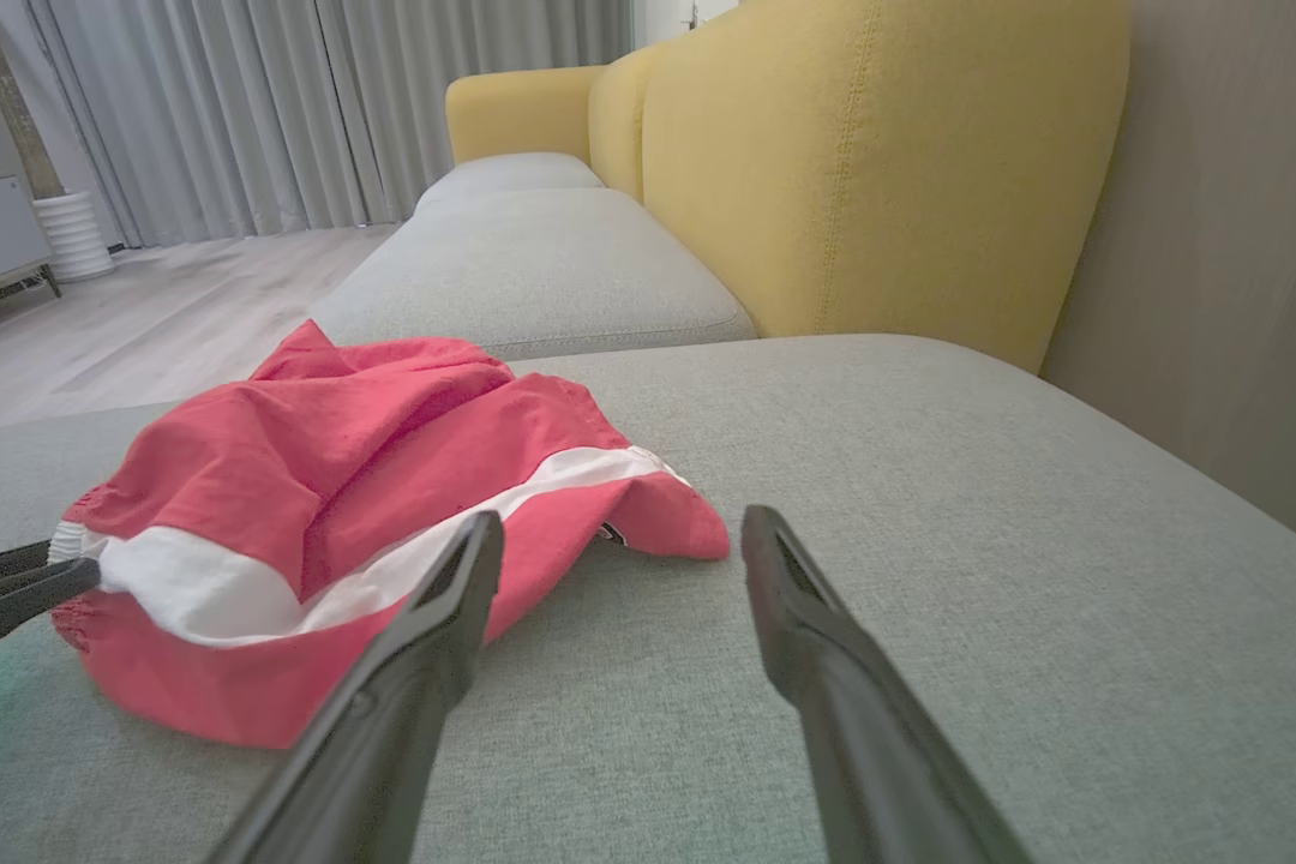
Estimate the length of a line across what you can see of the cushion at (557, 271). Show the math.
True size: about 49.1 cm
Opposite edges: (334, 291), (696, 259)
Apparent size = sqrt((696 - 334)^2 + (291 - 259)^2) = 363 px
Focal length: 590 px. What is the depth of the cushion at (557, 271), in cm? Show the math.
Distance from the camera = focal length * true size / apparent size = 590 * 49.1 / 363 = 79.8 cm
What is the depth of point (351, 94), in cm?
302.5
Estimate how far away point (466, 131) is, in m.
2.528
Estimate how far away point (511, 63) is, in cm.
304.8
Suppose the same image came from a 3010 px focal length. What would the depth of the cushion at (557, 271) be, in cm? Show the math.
Distance from the camera = focal length * true size / apparent size = 3010 * 49.1 / 363 = 407.1 cm
